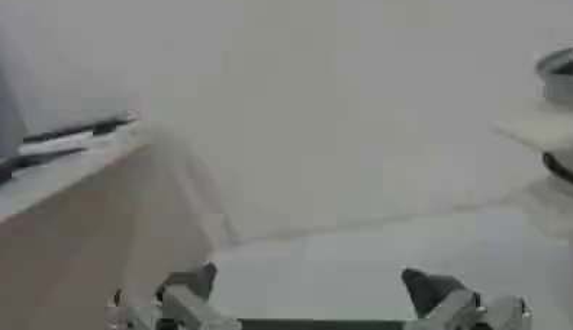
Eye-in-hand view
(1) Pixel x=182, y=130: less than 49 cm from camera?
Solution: No
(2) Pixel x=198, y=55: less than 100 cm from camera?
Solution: Yes
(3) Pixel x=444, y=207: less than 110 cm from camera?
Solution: Yes
